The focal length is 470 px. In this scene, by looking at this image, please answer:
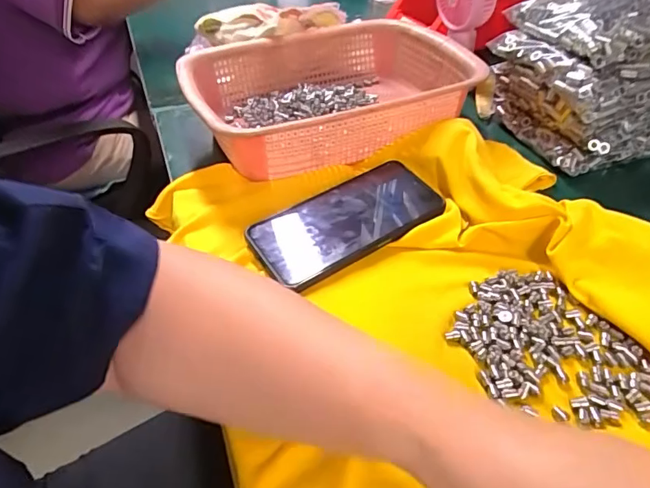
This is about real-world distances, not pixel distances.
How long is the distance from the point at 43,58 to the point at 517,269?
95.2cm

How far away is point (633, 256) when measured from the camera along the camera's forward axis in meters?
0.35

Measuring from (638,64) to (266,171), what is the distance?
340 millimetres

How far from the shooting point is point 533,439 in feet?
0.55

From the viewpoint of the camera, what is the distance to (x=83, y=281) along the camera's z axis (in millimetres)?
222

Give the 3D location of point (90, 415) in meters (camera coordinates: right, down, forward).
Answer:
(-0.262, 0.192, 0.544)

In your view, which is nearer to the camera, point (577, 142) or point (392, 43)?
point (577, 142)

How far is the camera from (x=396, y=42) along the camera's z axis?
0.57 metres

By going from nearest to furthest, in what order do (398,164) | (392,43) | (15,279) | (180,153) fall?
(15,279)
(398,164)
(180,153)
(392,43)

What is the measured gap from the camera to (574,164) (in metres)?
0.45

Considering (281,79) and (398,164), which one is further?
(281,79)

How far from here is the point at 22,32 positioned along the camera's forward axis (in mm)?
868

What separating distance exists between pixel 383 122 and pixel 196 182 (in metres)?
0.19

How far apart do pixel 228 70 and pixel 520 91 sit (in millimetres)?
323

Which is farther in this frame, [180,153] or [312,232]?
[180,153]

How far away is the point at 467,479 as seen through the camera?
6.77 inches

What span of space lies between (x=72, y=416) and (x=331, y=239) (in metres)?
0.38

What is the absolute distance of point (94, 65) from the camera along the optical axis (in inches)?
37.40

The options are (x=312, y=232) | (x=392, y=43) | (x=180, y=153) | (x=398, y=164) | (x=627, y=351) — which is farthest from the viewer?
(x=392, y=43)

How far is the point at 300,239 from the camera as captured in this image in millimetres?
387

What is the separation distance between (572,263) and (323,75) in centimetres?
39.5

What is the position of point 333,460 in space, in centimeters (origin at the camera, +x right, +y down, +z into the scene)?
(0.5, 11.9, 26.0)

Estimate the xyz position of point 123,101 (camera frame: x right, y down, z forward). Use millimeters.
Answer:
(-442, -312, 1062)
